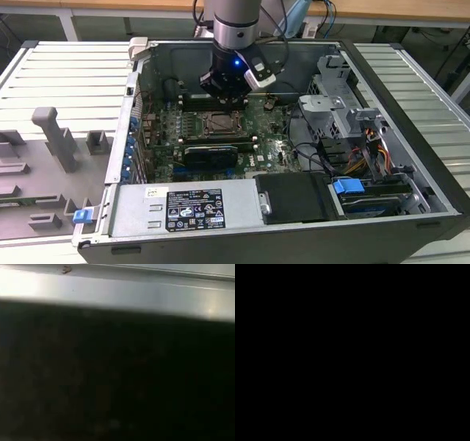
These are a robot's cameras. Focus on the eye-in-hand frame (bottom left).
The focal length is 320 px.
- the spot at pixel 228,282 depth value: 21 centimeters.
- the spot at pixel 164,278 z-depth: 21 centimeters.
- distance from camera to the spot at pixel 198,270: 21 centimeters.
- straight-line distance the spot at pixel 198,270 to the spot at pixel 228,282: 2 centimeters.
